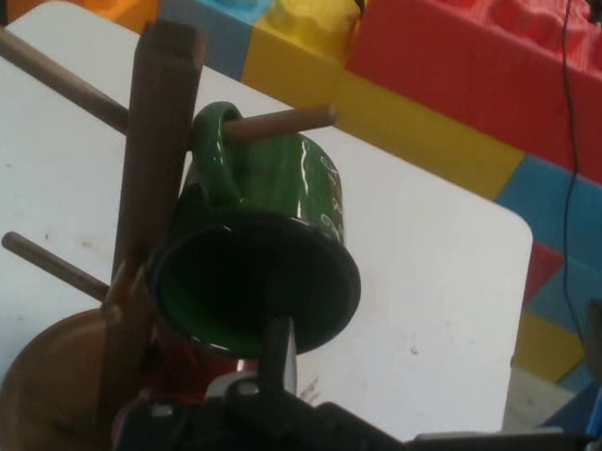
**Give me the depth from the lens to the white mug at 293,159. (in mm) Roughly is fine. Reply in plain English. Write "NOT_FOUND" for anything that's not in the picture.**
NOT_FOUND

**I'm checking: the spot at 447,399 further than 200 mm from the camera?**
yes

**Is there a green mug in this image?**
yes

